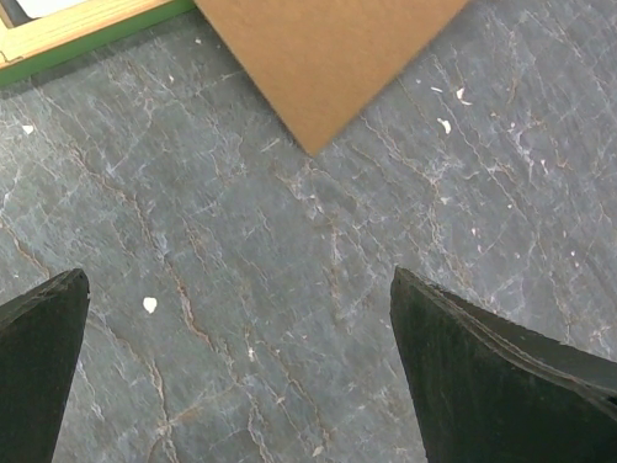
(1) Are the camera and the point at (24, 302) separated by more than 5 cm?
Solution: Yes
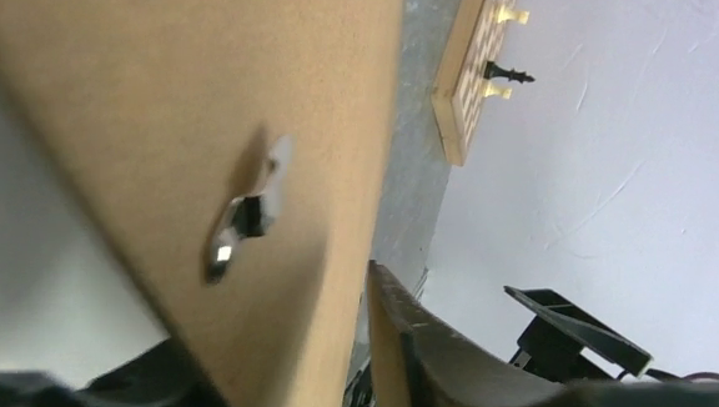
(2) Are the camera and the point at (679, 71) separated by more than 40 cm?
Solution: Yes
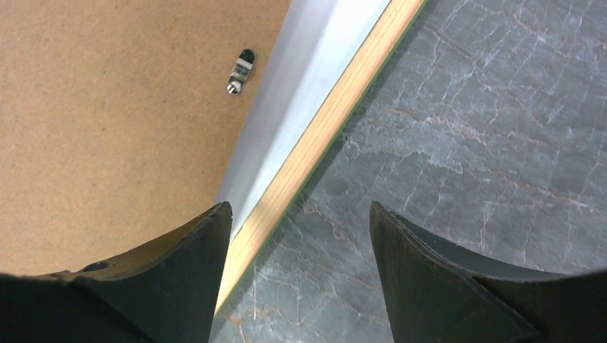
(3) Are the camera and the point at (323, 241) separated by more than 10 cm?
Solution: Yes
